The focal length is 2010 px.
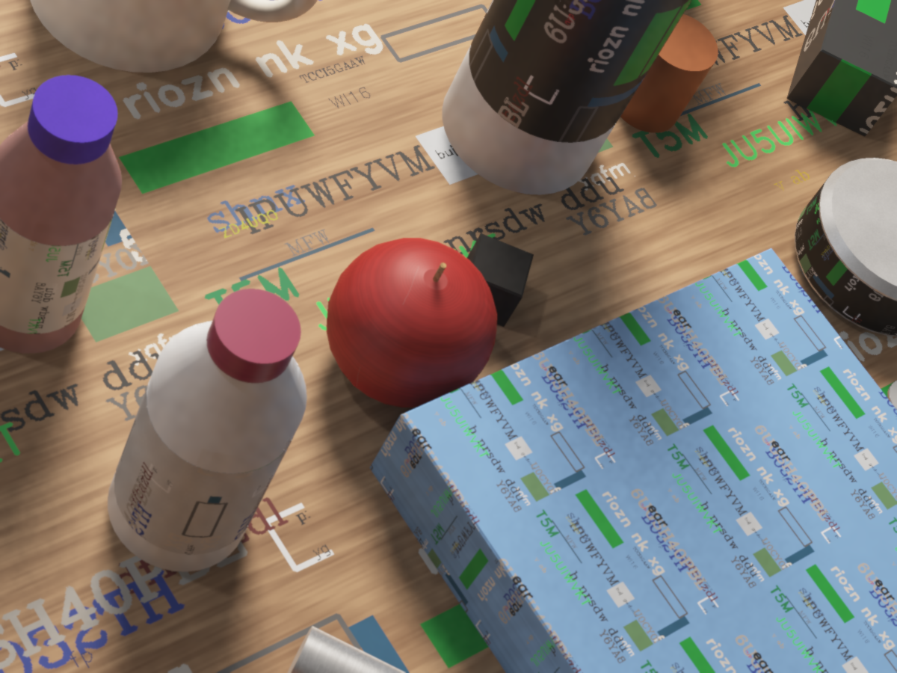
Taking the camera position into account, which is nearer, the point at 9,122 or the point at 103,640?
the point at 103,640

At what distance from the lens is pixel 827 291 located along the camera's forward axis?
944mm

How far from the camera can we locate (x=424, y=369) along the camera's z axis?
2.629ft

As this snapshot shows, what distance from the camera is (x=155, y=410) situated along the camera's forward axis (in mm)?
706

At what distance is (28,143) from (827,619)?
0.36m

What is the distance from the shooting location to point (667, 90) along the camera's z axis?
952 millimetres

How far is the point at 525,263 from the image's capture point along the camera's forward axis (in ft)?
2.87

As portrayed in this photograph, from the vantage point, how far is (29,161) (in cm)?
72.2

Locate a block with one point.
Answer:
(501, 273)

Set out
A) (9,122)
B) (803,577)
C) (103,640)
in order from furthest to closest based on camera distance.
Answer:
(9,122) > (803,577) > (103,640)

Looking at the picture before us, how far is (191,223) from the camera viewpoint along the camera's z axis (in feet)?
2.83

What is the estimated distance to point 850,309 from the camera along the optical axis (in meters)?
0.94

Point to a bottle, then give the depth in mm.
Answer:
(54,211), 729 mm

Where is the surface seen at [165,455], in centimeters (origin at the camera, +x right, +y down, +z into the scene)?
(-10.0, 4.2, 71.2)

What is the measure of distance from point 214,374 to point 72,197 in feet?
0.31

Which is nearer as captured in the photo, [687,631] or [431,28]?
[687,631]

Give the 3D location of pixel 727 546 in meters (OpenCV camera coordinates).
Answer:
(0.112, 0.084, 0.804)

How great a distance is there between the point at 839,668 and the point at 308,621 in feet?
0.69

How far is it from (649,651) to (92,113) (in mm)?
289
